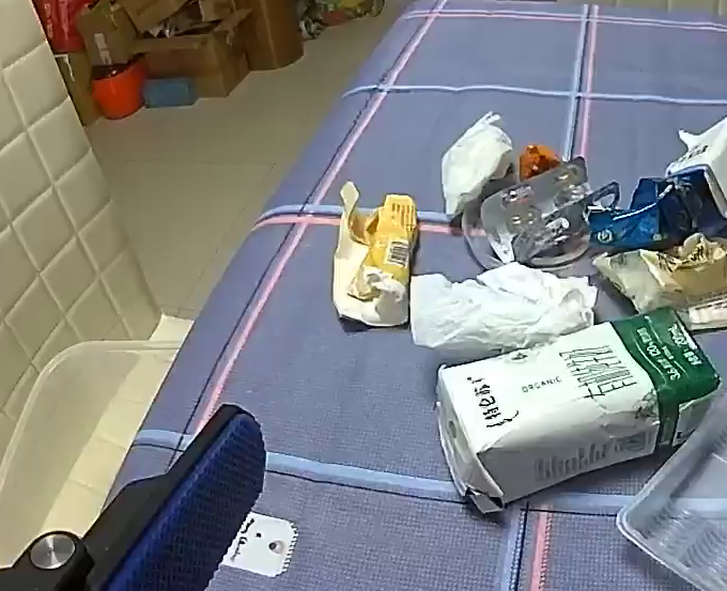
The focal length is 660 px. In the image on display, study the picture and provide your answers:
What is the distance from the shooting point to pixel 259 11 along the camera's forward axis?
225.6cm

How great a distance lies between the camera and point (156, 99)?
7.695ft

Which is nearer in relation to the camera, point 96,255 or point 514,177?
point 514,177

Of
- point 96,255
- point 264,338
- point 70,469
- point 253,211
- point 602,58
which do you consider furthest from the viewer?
point 253,211

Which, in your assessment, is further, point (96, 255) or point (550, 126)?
point (96, 255)

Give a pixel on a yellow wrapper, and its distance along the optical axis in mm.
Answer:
(377, 259), 338 mm

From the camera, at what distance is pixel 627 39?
532mm

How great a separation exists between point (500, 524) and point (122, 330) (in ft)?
2.031

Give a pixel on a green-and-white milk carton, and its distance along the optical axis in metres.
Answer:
[575, 408], 0.231 metres

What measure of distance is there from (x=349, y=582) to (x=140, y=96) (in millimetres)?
2422

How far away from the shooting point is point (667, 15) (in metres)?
0.564

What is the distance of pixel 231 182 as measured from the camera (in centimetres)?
188.7

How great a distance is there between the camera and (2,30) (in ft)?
1.734

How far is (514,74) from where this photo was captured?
50.5 cm

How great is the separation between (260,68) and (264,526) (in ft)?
7.831

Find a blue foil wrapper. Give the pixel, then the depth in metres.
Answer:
(661, 211), 0.302 metres

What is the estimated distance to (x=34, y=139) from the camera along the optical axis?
0.590 meters

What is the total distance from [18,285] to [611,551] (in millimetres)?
588

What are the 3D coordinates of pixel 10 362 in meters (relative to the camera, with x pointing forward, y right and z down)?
(0.599, -0.363, 0.073)

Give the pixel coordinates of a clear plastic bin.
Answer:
(57, 435)

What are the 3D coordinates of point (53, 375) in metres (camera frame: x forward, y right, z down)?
(0.564, -0.292, 0.077)
